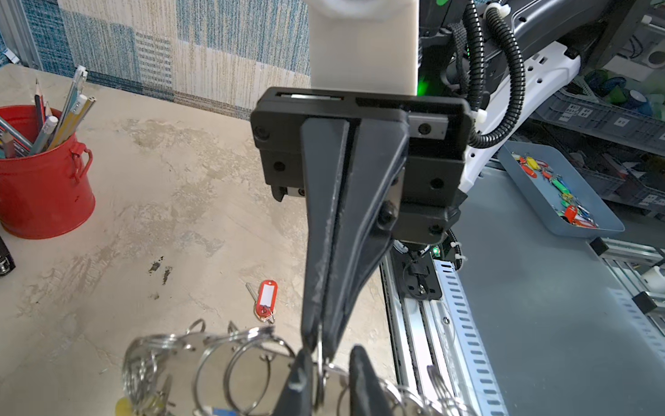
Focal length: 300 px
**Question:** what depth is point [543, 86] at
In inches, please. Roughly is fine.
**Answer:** 13 inches.

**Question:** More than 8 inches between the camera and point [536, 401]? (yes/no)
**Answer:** yes

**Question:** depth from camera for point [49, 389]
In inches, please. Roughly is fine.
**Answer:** Point [49, 389] sits about 11 inches away.

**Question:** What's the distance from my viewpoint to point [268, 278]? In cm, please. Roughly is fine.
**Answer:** 42 centimetres, roughly.

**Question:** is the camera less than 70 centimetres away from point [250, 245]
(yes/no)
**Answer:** yes

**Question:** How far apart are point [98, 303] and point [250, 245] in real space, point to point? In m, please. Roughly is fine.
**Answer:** Around 0.18 metres, point to point.

